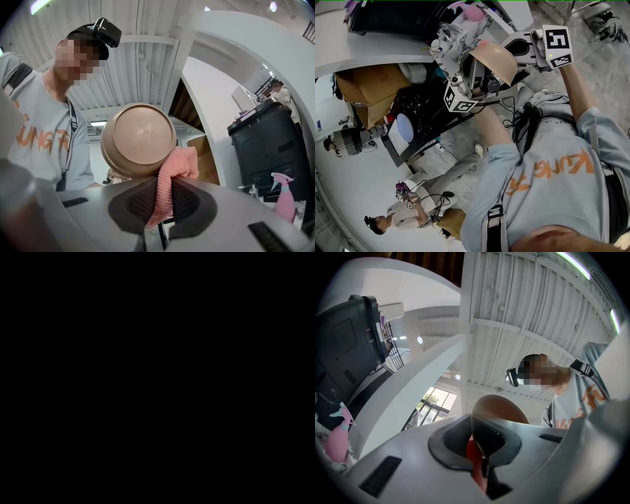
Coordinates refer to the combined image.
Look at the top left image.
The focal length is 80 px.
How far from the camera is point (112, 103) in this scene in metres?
2.300

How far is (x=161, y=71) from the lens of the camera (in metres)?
1.683

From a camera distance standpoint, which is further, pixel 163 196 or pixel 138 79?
pixel 138 79

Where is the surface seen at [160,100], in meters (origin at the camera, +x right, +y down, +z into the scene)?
(0.076, -0.743, 2.429)

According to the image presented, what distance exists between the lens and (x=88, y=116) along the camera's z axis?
2.457m

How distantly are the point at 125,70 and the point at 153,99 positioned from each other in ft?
3.544

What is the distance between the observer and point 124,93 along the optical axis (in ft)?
6.768

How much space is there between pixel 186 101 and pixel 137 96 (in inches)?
52.64

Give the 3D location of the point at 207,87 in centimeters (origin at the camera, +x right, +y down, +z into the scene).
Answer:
(88.2, -70.3, 130.6)

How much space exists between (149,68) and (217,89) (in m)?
1.402

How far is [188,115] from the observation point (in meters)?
2.569

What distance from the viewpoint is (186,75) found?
4.588 feet

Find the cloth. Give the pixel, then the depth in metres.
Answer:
(166, 181), 0.088 metres

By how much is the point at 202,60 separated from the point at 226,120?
3.002 meters

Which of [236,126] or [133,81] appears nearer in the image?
[236,126]

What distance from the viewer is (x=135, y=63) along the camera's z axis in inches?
57.93

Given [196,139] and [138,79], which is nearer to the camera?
[196,139]

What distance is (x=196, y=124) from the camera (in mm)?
2527
